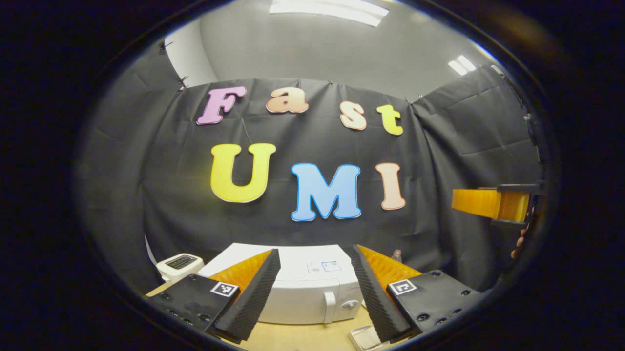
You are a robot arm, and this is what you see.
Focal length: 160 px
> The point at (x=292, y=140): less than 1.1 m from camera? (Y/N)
Y
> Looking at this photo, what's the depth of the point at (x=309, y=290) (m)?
0.291
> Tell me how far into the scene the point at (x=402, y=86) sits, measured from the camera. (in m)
1.593
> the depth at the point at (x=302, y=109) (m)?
0.850
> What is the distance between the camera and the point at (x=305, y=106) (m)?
0.860
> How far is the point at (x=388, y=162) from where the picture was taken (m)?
0.888
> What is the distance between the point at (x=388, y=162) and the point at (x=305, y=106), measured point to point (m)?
0.648
